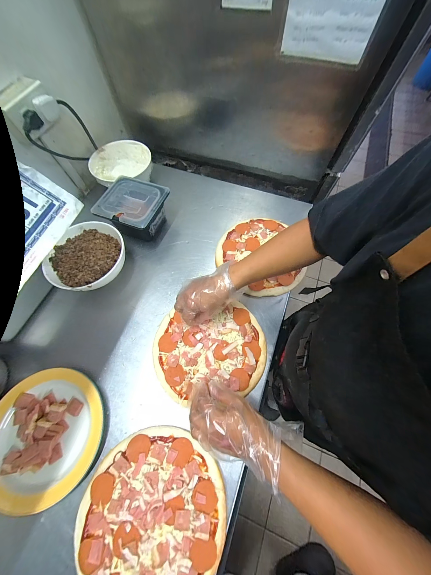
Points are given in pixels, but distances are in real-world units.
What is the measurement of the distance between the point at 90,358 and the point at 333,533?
1.703 feet

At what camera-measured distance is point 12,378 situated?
0.492 metres

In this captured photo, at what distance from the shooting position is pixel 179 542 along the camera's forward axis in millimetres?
339

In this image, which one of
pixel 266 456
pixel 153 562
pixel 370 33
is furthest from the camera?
pixel 370 33

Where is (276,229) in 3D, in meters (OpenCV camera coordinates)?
(0.184, -0.173, 0.591)

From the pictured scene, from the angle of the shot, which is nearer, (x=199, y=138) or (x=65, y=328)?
(x=65, y=328)

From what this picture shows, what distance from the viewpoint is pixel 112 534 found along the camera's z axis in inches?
13.72

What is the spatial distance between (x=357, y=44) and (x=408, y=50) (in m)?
0.117

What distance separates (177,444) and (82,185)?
831 millimetres

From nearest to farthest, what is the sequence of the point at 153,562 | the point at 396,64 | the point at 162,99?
the point at 153,562
the point at 396,64
the point at 162,99

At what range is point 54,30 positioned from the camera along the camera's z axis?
51.9cm

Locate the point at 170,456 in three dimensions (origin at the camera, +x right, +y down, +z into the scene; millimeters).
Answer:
(-89, 333, 390)

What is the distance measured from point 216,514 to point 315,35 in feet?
3.119

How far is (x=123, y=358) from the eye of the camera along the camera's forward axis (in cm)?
48.4

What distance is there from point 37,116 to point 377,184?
0.723 m

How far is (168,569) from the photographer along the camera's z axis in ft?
1.071

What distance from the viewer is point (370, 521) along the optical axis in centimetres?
23.0

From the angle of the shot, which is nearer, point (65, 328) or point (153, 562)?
point (153, 562)

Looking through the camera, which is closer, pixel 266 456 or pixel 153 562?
pixel 266 456

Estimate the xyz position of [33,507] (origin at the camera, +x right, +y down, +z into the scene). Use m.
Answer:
(-0.341, 0.414, 0.371)

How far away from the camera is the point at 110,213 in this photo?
0.542 metres

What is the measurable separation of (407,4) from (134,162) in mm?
686

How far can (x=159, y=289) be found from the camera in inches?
21.80
